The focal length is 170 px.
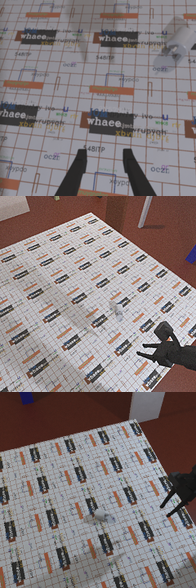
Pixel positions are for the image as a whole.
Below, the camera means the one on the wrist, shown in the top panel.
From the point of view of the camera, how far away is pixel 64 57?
0.355 metres

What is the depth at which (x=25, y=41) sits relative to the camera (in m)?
0.381

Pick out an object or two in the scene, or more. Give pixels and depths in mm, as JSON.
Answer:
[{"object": "plug", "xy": [181, 42], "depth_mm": 296}]

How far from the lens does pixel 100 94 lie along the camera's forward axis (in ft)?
1.042

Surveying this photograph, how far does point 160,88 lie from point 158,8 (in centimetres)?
18.4

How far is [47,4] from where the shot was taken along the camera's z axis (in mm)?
411

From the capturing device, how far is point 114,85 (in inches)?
12.61

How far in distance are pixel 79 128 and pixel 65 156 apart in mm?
49

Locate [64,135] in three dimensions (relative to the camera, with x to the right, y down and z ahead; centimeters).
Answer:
(-5.8, 6.5, 30.1)

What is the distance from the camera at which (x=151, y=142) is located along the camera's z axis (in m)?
0.278

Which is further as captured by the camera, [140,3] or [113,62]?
[140,3]

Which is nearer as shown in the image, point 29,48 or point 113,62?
point 113,62

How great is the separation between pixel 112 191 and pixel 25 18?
400 mm

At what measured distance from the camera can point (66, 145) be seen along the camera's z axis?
0.967ft

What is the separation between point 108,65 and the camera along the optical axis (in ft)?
1.101

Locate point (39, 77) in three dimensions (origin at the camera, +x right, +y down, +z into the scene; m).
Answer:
(-0.115, -0.041, 0.347)

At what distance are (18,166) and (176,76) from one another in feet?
1.028
